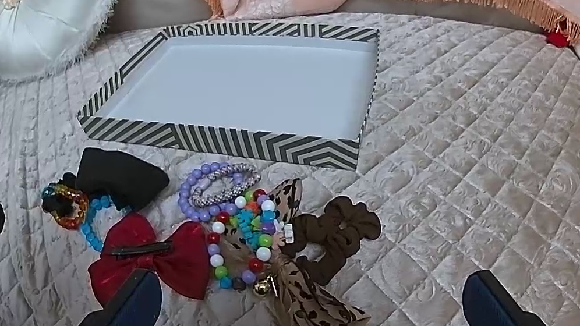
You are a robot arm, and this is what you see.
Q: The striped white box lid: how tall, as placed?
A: 3.6 cm
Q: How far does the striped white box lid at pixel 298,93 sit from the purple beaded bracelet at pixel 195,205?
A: 18.4 cm
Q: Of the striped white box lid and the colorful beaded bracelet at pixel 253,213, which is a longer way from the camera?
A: The striped white box lid
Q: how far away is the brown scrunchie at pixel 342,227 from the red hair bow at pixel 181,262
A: 11.9 cm
